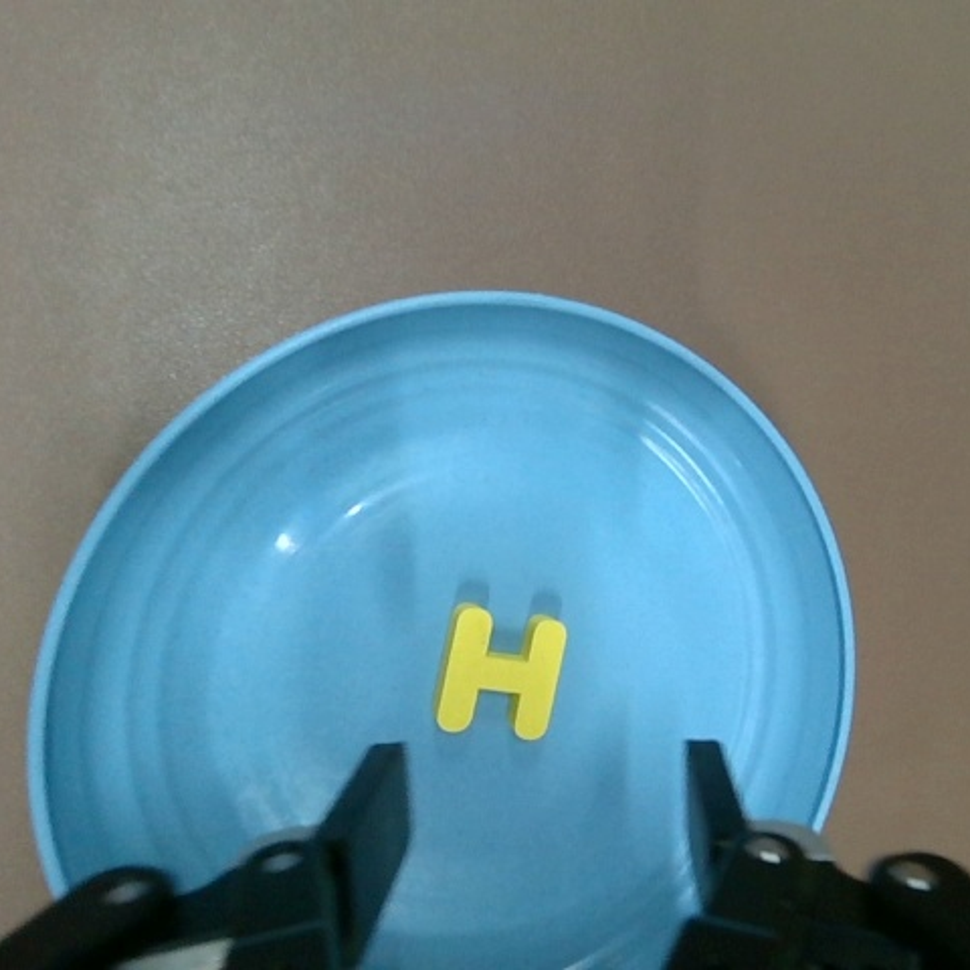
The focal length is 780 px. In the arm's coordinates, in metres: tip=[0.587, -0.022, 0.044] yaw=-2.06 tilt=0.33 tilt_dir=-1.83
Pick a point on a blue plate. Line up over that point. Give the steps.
Blue plate: pixel (192, 526)
Going straight down, the gripper lands at: (505, 714)
Gap right in the image ~ -0.071 m
Gap up in the image ~ 0.052 m
Image right, in the arm's axes = (cos(yaw), sin(yaw)) = (cos(-2.06), sin(-2.06)) = (-0.470, -0.883)
Image up, in the arm's axes = (-sin(yaw), cos(yaw)) = (0.883, -0.470)
Move = gap right * image right + gap up * image up = -0.071 * (-0.470, -0.883) + 0.052 * (0.883, -0.470) = (0.079, 0.038) m
Goal = tip + move = (0.587, -0.022) + (0.079, 0.038) = (0.666, 0.016) m
Length of the move = sqrt(0.079**2 + 0.038**2) = 0.088 m
Lined up before the move (within 0.02 m)? 0.088 >= 0.02, so no
